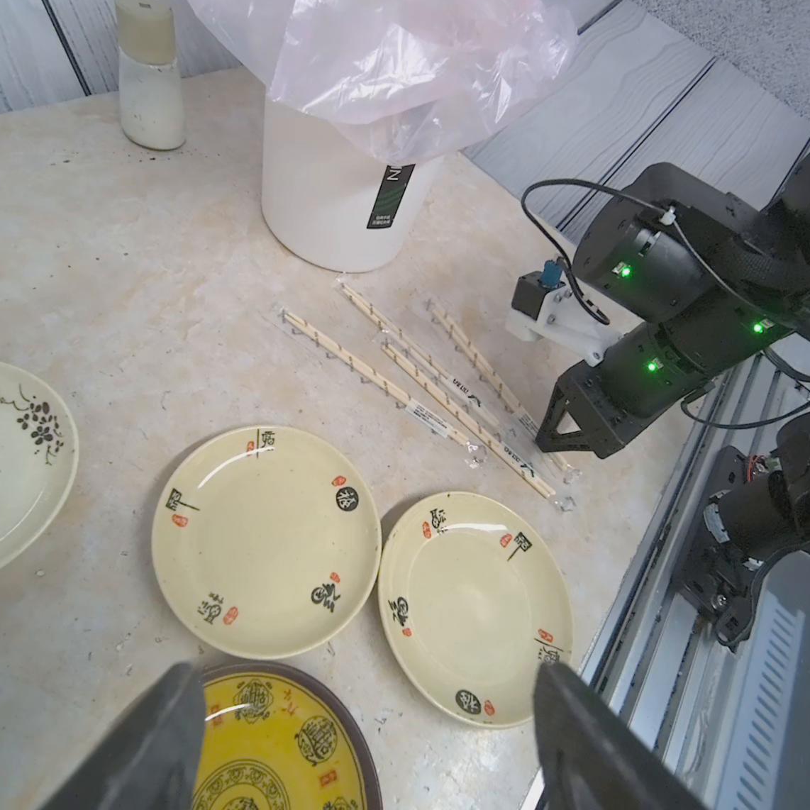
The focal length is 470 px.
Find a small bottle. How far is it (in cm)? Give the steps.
Pixel: (150, 68)
Opposite edges: (119, 71), (178, 68)
Apparent size = √((178 − 119)² + (71 − 68)²) = 59 px
Real size ≈ 5.4 cm
Depth = focal length × real size / apparent size = 470 × 5.4 / 59 = 43.0 cm
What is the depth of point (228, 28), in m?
0.279
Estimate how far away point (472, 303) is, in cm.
51.4
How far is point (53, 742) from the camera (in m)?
0.247
